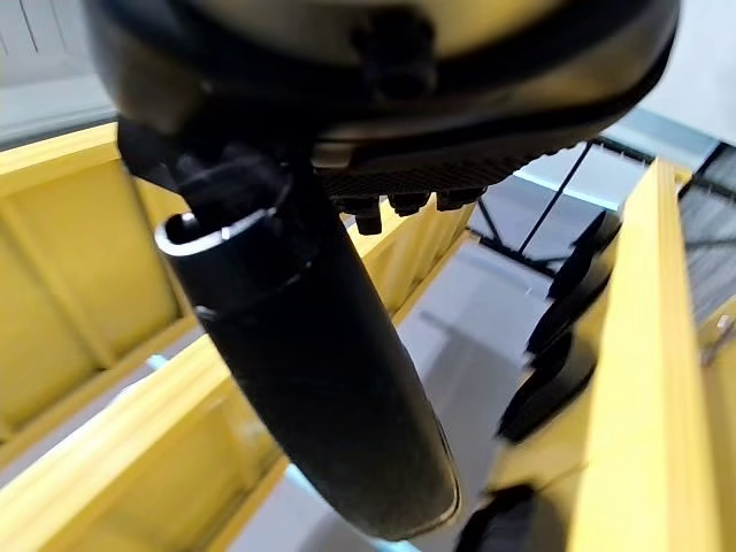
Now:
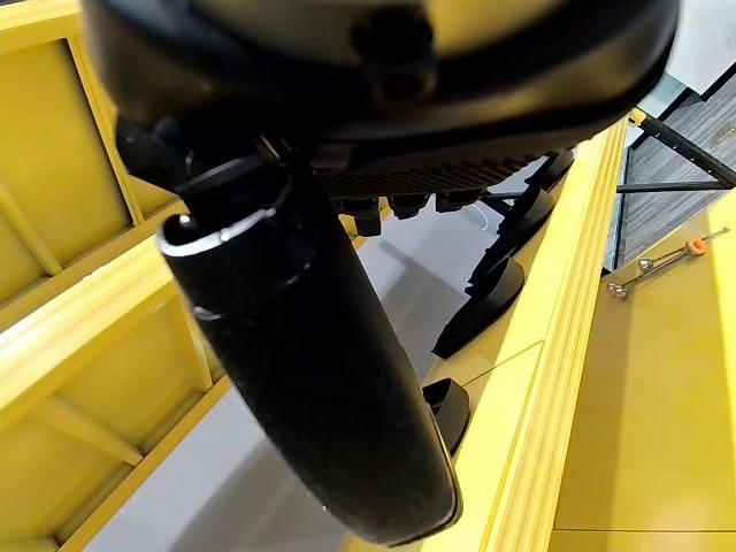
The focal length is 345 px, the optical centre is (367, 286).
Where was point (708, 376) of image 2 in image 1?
out of view
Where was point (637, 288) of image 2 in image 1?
[723, 350]
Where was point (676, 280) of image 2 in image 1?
out of view
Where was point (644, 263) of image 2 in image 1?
[726, 321]
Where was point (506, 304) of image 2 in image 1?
[583, 380]
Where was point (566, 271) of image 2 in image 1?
[652, 345]
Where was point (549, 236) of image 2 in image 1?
[615, 303]
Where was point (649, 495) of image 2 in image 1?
out of view
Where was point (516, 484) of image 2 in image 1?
out of view
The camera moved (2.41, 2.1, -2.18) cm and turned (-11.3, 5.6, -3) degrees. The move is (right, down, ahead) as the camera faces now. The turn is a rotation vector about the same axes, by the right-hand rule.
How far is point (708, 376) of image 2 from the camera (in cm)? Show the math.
In image 1: out of view, so can't triangulate
Depth by eye: about 56.9 cm
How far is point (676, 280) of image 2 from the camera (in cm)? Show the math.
In image 1: out of view, so can't triangulate
Depth by eye: about 78.7 cm
